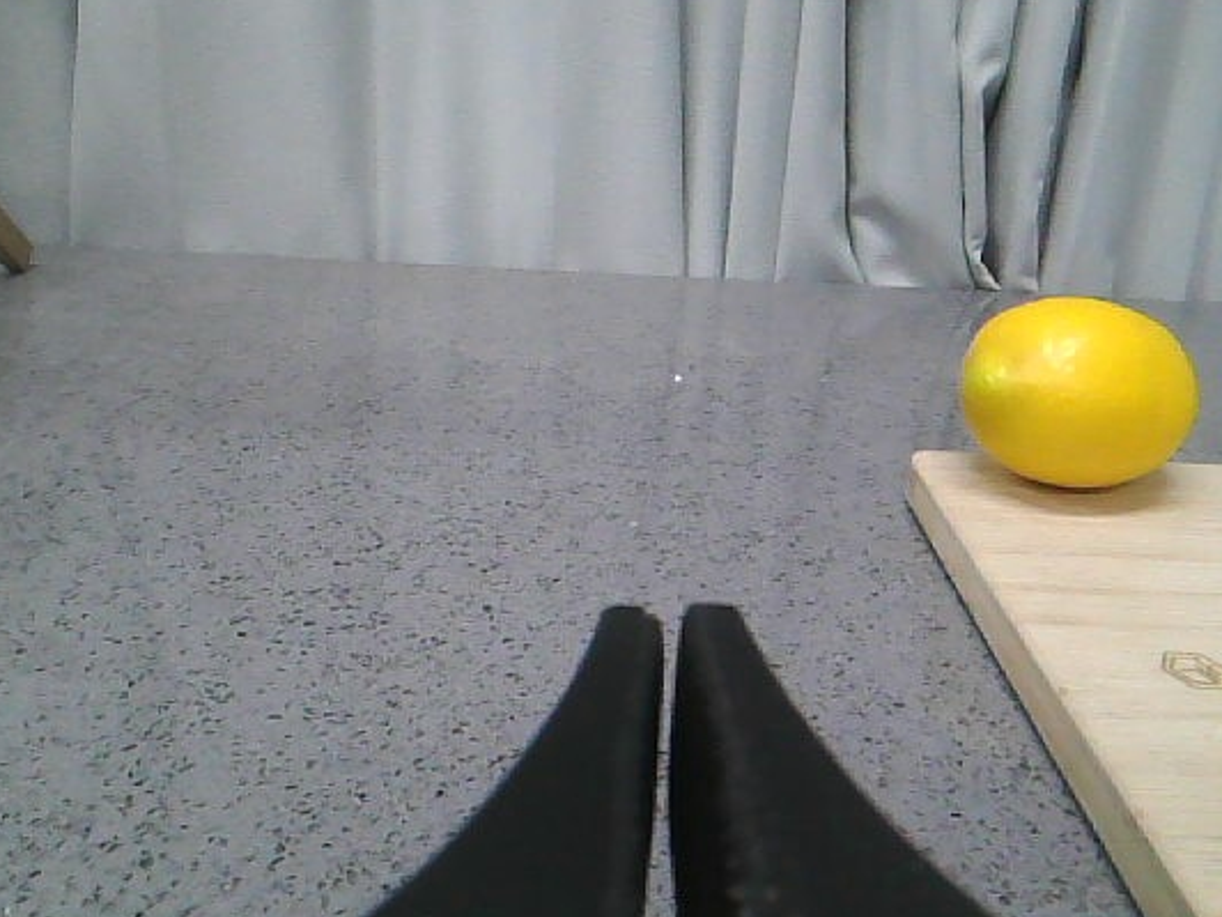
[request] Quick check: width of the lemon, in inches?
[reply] 2.9
